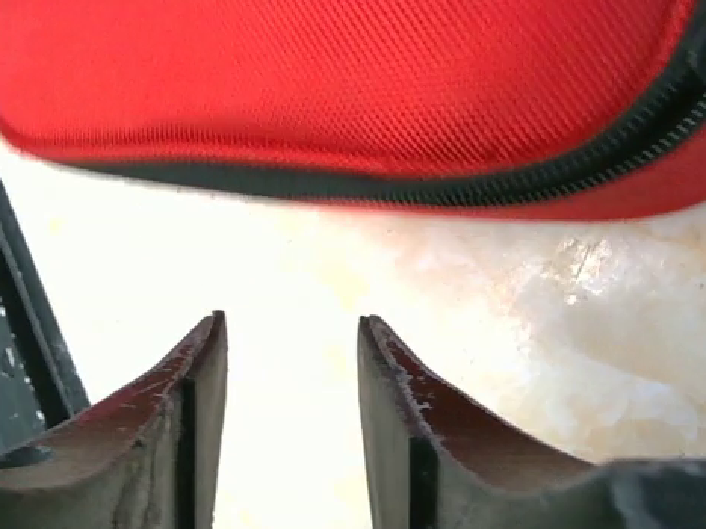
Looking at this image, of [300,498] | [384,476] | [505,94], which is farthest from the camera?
[300,498]

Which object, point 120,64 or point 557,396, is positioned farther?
point 557,396

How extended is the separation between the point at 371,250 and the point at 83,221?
182mm

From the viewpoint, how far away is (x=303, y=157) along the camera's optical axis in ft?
0.510

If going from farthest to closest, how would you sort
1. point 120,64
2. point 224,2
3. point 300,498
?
point 300,498
point 120,64
point 224,2

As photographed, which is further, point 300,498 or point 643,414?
point 300,498

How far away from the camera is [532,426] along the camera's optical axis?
8.57 inches

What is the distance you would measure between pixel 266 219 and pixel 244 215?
0.52 inches

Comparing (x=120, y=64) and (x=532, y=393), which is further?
(x=532, y=393)

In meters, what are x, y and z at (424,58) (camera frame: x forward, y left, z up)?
(0.136, -0.015, 0.043)

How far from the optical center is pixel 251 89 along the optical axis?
0.525ft

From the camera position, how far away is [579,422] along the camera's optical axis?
0.690 feet

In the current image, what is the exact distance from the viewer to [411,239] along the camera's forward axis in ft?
0.794

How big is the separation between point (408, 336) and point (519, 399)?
0.044 m

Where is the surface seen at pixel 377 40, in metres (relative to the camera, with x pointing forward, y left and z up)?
(0.141, -0.005, 0.049)

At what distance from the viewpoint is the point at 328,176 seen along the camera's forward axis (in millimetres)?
153

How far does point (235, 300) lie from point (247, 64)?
14.6 centimetres

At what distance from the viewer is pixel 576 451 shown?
0.211 meters

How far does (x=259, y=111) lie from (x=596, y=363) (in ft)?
0.422

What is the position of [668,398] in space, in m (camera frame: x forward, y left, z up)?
(0.197, -0.091, -0.039)

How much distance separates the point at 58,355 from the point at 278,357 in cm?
16.1

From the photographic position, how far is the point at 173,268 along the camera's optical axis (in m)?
0.310

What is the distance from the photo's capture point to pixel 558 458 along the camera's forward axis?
3.08 inches
